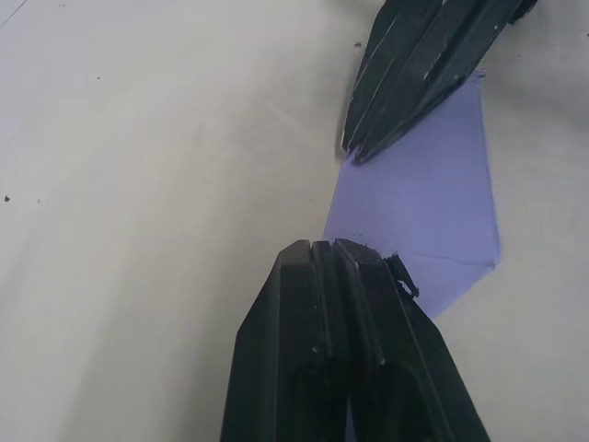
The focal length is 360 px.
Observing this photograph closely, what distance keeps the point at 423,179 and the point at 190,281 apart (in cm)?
7.5

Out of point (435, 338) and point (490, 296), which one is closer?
point (435, 338)

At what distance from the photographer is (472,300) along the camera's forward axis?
92mm

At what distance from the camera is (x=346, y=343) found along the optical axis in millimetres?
62

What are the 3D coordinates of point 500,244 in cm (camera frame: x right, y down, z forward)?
(5.6, 0.7, 9.9)

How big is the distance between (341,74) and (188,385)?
11.9 centimetres

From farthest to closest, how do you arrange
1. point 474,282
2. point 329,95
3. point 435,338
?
point 329,95, point 474,282, point 435,338

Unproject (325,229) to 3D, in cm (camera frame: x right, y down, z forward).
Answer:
(0.9, 0.3, 10.8)

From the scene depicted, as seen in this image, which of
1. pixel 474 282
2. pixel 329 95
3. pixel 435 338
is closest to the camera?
pixel 435 338

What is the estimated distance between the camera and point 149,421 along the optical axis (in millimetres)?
88

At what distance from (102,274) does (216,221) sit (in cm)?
3.9

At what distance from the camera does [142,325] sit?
102mm

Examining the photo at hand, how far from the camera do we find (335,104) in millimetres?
132

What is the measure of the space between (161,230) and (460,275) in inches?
3.56

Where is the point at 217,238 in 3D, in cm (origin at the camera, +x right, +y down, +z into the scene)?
(-2.4, 0.6, 11.5)

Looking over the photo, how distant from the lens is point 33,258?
120mm

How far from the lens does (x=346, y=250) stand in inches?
3.12

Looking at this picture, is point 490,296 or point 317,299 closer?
point 317,299

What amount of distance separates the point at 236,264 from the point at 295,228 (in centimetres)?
2.1

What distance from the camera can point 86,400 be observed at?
0.306 feet

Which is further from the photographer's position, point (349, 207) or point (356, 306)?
point (349, 207)

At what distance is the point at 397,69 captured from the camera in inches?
3.96

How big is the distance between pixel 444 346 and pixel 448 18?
0.263ft
